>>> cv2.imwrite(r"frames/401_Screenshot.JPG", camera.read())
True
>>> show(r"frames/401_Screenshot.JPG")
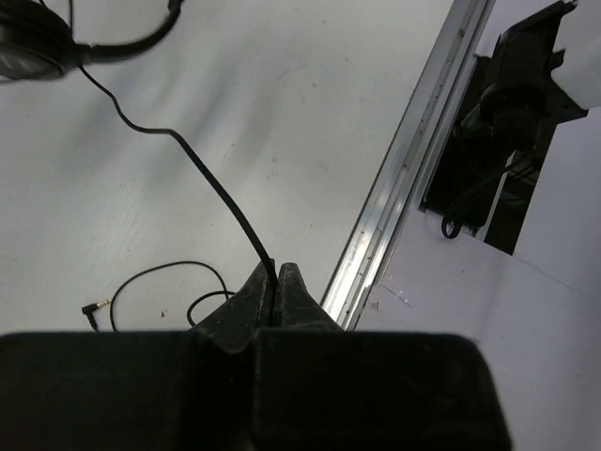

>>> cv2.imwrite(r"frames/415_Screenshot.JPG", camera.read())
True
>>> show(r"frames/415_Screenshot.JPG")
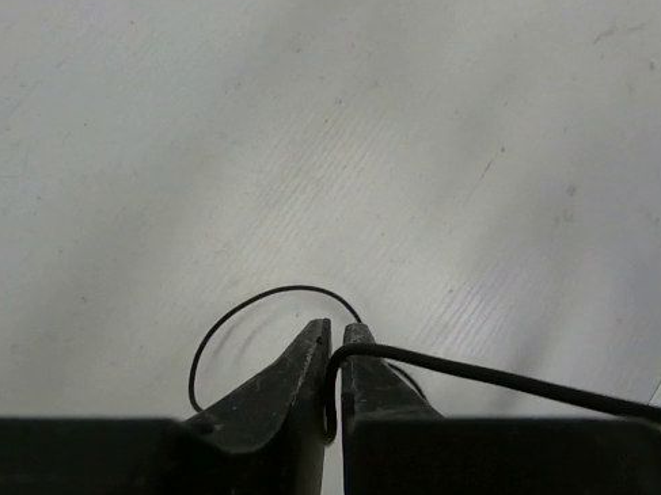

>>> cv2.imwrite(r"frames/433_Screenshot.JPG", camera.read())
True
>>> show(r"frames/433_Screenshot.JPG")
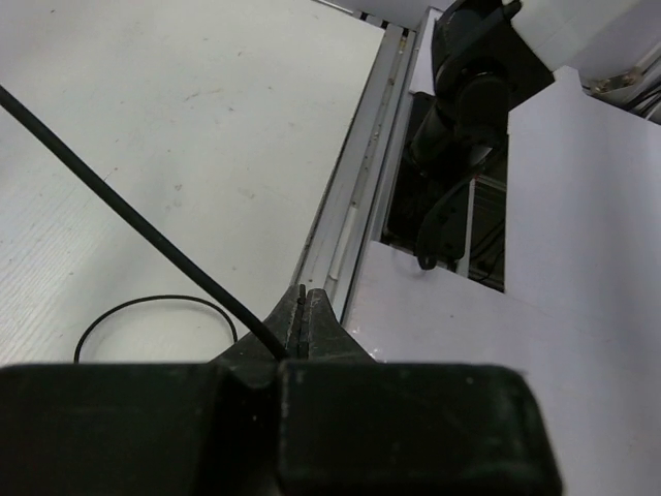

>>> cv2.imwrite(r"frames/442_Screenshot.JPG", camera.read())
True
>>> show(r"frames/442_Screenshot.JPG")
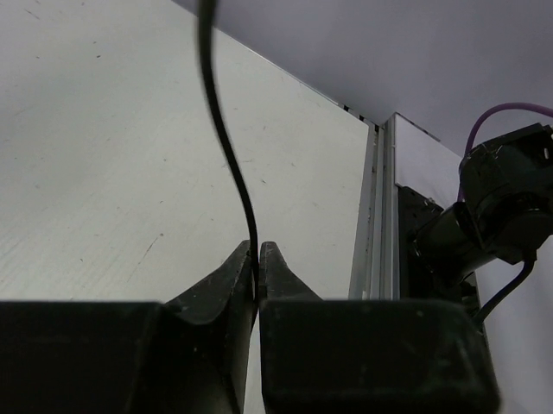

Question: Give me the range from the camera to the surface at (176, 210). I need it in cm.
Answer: 25.6 centimetres

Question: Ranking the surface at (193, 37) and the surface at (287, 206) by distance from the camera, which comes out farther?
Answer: the surface at (193, 37)

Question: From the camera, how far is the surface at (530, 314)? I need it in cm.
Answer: 39.9 centimetres

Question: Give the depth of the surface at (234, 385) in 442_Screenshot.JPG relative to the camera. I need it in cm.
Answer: 8.5 centimetres

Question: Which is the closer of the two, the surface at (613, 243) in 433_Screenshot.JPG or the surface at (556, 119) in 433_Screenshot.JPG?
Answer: the surface at (613, 243) in 433_Screenshot.JPG

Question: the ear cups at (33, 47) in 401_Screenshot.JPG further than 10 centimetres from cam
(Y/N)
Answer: Y

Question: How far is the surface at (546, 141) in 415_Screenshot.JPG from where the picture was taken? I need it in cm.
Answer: 31.6 centimetres

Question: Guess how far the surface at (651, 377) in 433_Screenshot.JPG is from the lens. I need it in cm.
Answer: 33.0 centimetres

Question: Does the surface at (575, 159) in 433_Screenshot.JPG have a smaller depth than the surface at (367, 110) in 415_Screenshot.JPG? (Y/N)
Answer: N

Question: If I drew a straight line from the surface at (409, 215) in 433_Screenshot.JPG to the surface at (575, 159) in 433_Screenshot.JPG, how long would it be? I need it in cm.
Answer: 25.5 centimetres

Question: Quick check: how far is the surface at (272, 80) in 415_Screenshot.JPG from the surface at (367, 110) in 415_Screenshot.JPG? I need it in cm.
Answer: 5.6 centimetres

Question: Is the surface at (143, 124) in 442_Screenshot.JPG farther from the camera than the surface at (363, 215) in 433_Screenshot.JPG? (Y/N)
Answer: N

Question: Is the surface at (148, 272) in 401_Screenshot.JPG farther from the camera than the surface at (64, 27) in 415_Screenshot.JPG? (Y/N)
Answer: Y

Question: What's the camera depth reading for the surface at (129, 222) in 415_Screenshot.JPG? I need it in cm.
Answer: 29.0 centimetres

